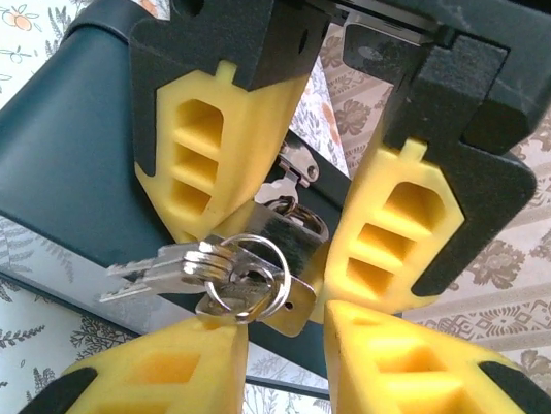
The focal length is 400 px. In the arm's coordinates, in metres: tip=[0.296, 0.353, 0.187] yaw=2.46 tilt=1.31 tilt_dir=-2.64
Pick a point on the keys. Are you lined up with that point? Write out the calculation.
Keys: pixel (181, 271)
Where the gripper would land, going straight down: (286, 320)
Gap right in the picture ≈ -0.026 m
Gap up in the picture ≈ 0.006 m
Picture right, in the arm's axes = (cos(yaw), sin(yaw)) = (cos(2.46), sin(2.46)) = (-0.777, 0.630)
Picture up, in the arm's axes = (-sin(yaw), cos(yaw)) = (-0.630, -0.777)
Move = gap right · picture right + gap up · picture up = -0.026 · (-0.777, 0.630) + 0.006 · (-0.630, -0.777) = (0.016, -0.021) m
New position = tip + move = (0.296, 0.353) + (0.016, -0.021) = (0.312, 0.332) m
Length of the move = √(0.016² + (-0.021)²) = 0.026 m
Lined up (within 0.02 m)? 0.026 ≥ 0.02, so no
